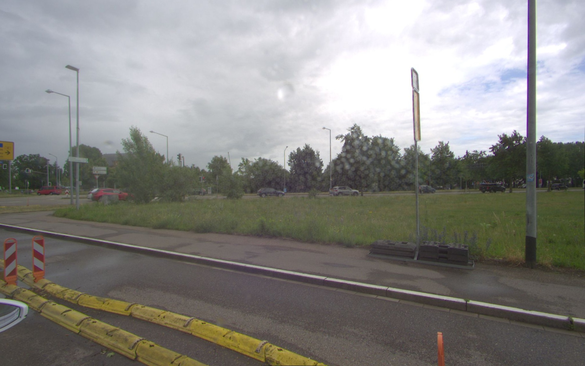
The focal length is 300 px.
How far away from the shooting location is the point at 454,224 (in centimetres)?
1076

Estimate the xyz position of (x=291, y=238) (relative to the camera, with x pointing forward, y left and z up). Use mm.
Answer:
(8129, 29, -1288)

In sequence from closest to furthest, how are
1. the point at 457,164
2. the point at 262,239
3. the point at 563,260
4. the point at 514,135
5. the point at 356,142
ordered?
1. the point at 563,260
2. the point at 262,239
3. the point at 356,142
4. the point at 514,135
5. the point at 457,164

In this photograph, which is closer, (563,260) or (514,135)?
(563,260)

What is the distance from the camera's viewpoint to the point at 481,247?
5.99 meters

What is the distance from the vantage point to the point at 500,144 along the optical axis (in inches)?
2116

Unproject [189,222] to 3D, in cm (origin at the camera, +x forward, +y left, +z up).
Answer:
(1094, 377, -119)

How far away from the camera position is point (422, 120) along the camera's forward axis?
5.93m

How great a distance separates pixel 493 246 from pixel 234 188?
90.8 ft

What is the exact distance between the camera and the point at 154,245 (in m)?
7.77

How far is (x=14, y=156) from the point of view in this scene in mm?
18659

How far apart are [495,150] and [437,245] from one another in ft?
198

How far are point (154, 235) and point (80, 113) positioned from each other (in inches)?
507

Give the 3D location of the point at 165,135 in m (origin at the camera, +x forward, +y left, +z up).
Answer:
(49.72, 21.13, 8.44)

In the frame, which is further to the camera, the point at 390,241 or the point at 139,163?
the point at 139,163

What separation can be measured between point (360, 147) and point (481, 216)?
30523mm

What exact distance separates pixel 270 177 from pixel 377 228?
58352mm

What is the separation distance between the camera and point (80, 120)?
17488 mm

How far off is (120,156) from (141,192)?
3.15 metres

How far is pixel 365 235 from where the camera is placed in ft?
22.5

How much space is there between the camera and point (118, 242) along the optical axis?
26.9 ft

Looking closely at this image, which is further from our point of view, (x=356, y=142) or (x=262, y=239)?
(x=356, y=142)

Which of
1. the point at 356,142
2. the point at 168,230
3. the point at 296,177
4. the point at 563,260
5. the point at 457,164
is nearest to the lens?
the point at 563,260
